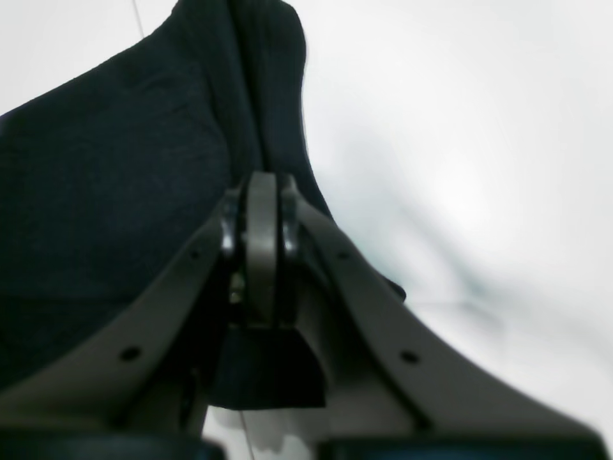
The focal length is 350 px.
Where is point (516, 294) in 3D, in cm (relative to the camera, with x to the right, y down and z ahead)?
(8.7, 2.7, 15.6)

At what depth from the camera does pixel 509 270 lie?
15.6cm

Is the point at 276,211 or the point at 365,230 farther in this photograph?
the point at 365,230

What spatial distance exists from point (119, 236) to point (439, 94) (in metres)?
0.164

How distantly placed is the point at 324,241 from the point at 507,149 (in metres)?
0.109

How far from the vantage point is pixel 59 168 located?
0.566ft

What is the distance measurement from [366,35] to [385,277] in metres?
0.111

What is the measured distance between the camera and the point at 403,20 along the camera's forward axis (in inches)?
6.33

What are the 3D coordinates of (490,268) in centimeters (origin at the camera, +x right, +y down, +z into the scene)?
(7.7, 1.6, 15.7)

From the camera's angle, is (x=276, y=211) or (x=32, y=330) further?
(x=32, y=330)

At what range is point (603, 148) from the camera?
149 millimetres

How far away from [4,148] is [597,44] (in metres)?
0.292

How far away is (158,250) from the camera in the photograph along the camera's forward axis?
164 millimetres

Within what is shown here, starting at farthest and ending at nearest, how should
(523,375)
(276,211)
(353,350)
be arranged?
(523,375), (276,211), (353,350)

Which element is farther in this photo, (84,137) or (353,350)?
(84,137)

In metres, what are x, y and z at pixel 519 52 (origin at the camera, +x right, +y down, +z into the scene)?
(0.087, -0.073, 0.153)

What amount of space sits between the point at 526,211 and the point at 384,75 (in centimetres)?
8.3

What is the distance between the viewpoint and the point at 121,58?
179 millimetres

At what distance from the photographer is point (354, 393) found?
2.66 inches

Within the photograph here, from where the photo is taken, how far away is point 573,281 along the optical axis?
15.2 centimetres

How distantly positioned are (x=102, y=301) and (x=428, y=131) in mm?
176

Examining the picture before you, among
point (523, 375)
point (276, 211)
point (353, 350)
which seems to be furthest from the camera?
point (523, 375)

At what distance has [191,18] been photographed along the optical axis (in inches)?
6.72
